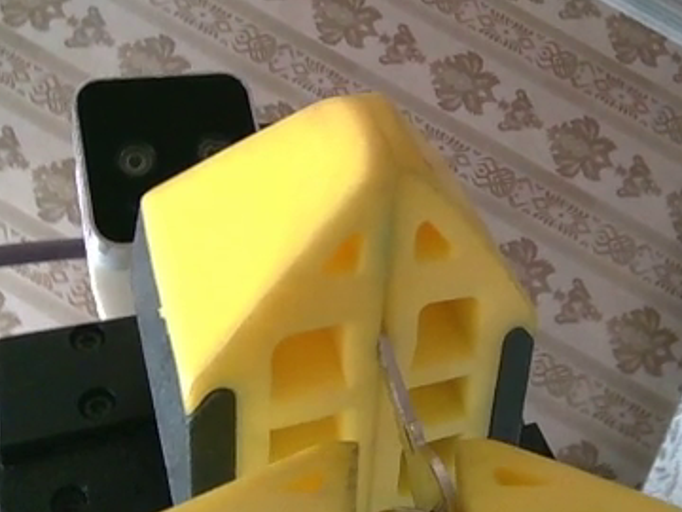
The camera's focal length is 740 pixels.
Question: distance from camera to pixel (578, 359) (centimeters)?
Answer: approximately 69.8 cm

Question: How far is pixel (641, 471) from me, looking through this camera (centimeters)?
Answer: approximately 68.5 cm

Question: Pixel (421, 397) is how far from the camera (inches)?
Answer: approximately 4.3 in

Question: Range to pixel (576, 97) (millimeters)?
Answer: approximately 729 mm

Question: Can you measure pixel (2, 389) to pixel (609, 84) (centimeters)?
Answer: approximately 70.5 cm

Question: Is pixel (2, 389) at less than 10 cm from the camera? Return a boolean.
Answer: false

